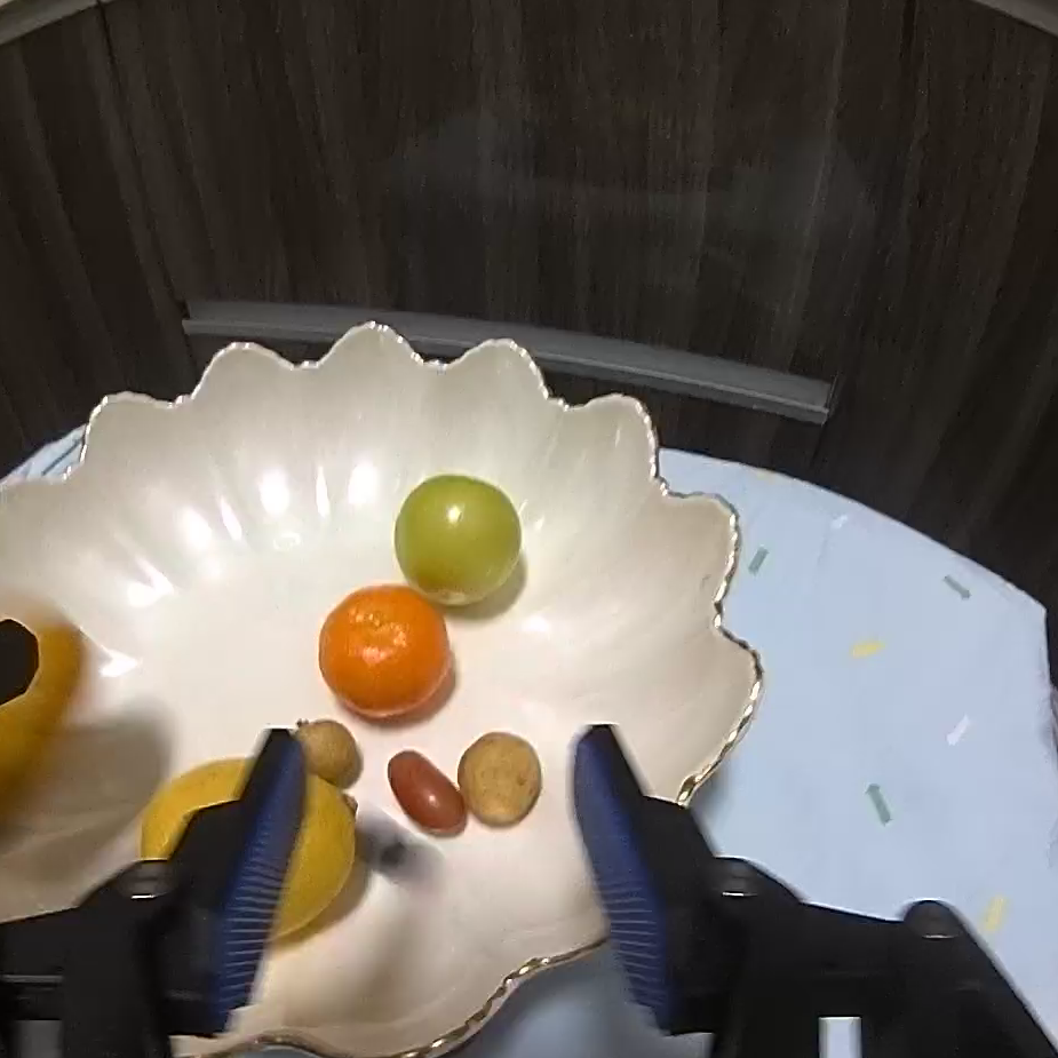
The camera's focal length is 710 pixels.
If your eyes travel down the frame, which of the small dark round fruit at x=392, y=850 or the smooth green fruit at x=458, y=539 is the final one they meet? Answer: the small dark round fruit
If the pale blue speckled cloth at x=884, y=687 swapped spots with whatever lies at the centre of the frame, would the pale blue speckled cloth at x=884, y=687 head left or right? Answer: left
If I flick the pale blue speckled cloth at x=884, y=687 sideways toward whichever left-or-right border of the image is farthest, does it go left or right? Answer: left
